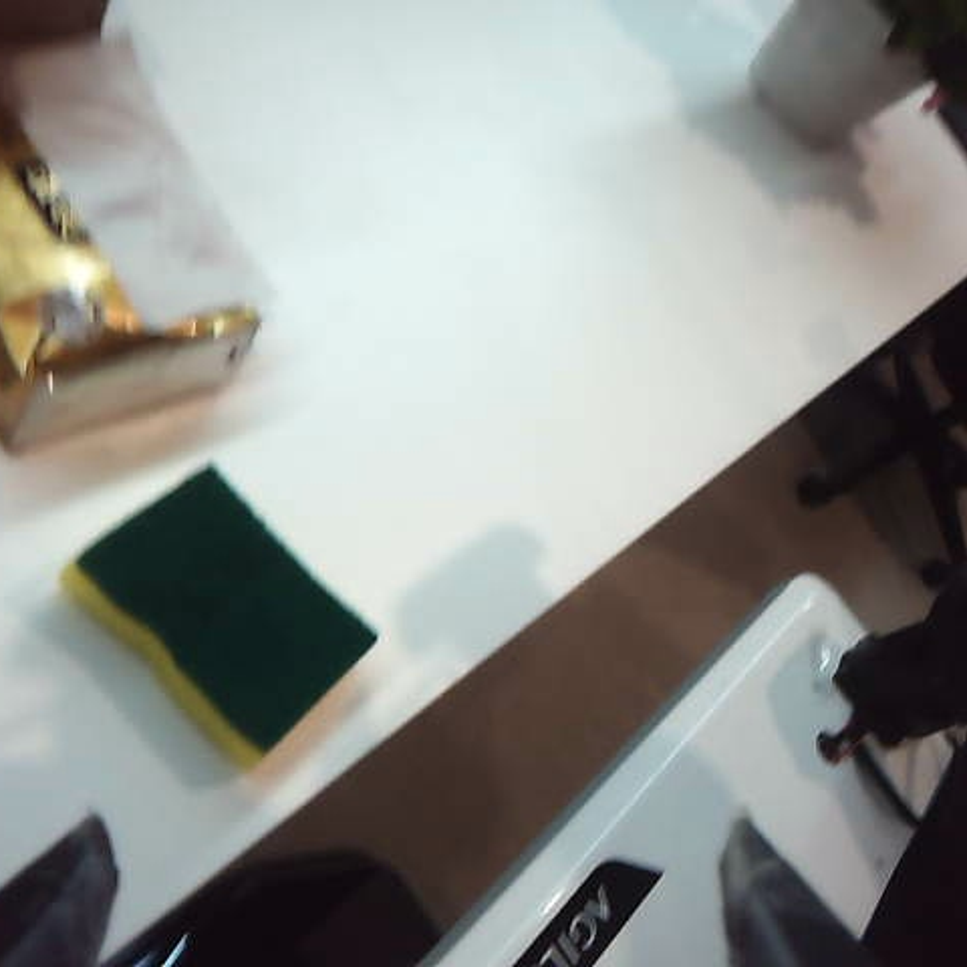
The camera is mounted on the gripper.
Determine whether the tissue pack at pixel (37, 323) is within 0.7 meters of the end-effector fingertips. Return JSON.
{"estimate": true}
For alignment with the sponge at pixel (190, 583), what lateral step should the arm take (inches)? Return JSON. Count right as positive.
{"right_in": -4.4}
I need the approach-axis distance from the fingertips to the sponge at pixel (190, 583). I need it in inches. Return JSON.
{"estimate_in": 8.7}
